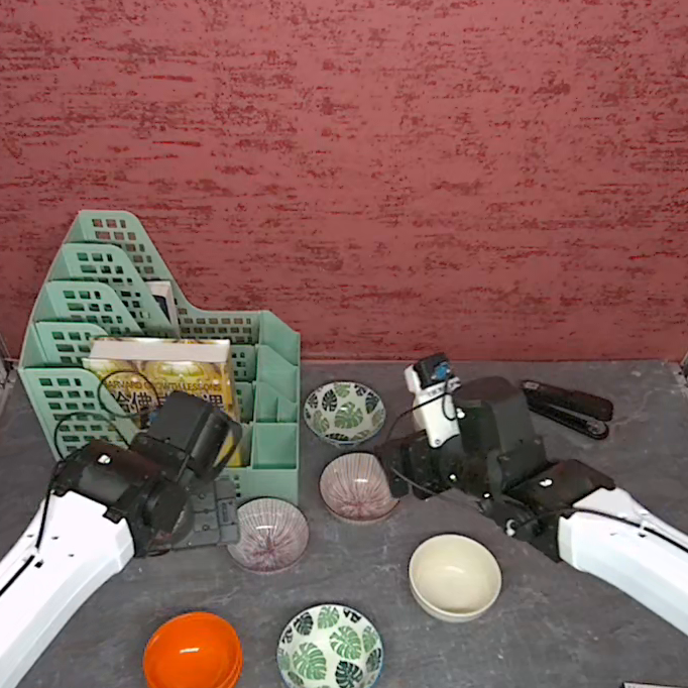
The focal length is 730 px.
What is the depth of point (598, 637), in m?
0.94
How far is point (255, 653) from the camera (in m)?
0.91
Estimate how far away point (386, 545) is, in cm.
101.8
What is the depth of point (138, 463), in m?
0.55
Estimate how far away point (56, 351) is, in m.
0.93
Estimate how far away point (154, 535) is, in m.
0.56
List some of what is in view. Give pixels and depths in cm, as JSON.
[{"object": "black stapler", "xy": [585, 414], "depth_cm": 112.7}]
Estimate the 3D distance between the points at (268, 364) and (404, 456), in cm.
46.5
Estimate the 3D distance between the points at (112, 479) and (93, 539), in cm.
5.3
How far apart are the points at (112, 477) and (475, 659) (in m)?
0.57
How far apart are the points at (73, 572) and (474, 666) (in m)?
0.59
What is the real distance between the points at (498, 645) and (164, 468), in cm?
56.2
